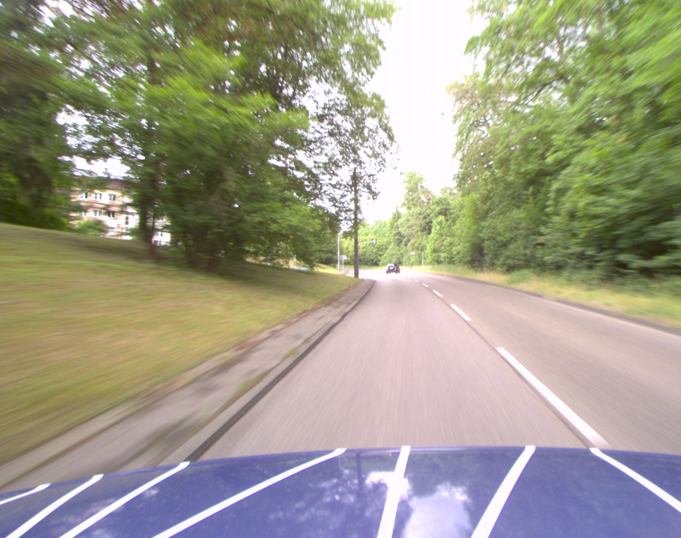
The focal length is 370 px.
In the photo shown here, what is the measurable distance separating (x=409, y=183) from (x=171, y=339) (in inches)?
2731

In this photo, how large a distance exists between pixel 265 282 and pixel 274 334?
796cm

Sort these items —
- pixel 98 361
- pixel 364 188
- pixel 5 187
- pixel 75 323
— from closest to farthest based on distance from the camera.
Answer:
pixel 98 361
pixel 75 323
pixel 364 188
pixel 5 187

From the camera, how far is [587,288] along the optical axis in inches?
445

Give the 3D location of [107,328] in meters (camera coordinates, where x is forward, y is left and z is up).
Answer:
(6.92, 3.68, -0.96)

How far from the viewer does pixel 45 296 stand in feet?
25.4

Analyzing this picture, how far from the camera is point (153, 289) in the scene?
10.3 meters

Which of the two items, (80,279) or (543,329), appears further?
(80,279)

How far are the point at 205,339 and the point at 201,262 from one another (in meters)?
7.12

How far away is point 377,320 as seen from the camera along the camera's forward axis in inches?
407

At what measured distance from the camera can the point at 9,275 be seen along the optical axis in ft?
27.3

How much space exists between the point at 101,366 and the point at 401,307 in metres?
8.93

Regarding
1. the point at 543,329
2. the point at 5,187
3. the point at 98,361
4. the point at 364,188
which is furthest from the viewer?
the point at 5,187

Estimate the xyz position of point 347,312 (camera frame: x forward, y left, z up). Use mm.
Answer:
(11677, -391, -1350)

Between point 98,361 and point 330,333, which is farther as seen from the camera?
point 330,333

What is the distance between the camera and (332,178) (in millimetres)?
24861

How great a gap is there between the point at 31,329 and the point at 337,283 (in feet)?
56.1

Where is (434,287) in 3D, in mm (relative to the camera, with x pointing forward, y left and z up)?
(20675, -5619, -1049)

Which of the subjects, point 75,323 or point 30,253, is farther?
point 30,253

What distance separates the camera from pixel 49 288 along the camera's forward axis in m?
8.18

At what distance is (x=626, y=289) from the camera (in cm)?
952

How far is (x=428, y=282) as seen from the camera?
83.4ft

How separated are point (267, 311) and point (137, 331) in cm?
395
